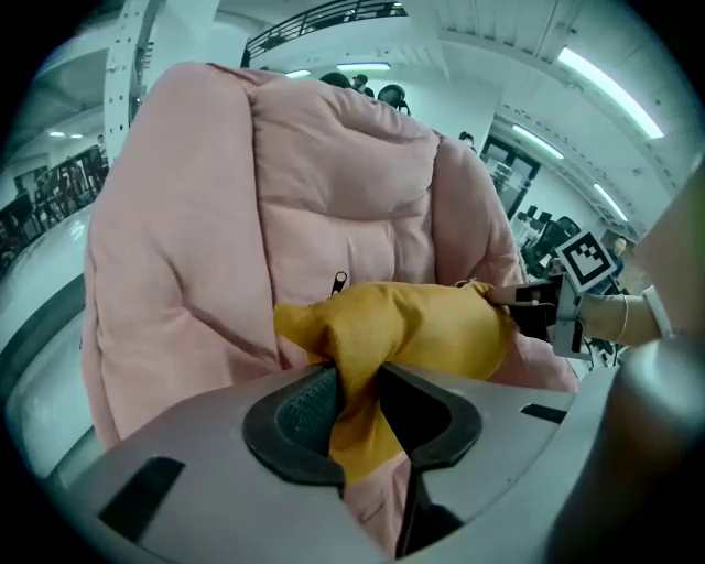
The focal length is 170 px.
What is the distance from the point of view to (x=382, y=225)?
0.303m

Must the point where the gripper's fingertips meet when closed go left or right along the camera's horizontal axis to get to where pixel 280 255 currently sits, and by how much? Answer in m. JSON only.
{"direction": "left", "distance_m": 0.109}

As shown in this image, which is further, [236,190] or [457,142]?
[457,142]

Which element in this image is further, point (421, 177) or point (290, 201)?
point (421, 177)

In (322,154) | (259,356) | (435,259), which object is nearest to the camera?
(259,356)

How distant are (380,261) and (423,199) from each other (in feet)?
0.531

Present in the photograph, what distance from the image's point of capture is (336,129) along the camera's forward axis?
0.583 ft

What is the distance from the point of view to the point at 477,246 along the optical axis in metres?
0.314

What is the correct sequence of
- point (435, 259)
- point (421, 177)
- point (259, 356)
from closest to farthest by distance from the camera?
point (259, 356) → point (421, 177) → point (435, 259)

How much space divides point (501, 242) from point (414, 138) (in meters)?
0.279

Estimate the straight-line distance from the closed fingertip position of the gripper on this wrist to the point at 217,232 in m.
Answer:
0.159

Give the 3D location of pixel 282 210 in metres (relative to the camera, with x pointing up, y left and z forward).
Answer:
(0.089, 0.098, 0.196)

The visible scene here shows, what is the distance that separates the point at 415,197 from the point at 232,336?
354 mm

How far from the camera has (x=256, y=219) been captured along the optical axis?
17.2cm

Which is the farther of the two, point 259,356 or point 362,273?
point 362,273

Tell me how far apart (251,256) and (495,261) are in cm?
43.2

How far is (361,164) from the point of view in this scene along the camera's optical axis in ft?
0.705

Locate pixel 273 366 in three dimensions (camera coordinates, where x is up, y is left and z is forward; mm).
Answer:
(-111, 107, 183)

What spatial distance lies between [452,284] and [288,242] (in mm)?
347

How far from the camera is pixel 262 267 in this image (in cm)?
18.1

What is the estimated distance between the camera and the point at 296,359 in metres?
0.216

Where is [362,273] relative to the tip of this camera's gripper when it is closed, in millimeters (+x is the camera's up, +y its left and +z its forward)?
(63, 0, 174)

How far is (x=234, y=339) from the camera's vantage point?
129mm

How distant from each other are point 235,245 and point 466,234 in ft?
1.321

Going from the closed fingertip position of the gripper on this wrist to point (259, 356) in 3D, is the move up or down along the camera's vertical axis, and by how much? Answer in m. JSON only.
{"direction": "down", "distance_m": 0.034}

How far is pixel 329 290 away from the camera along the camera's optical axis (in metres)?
0.248

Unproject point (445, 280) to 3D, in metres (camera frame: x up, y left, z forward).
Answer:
(-0.003, -0.200, 0.355)
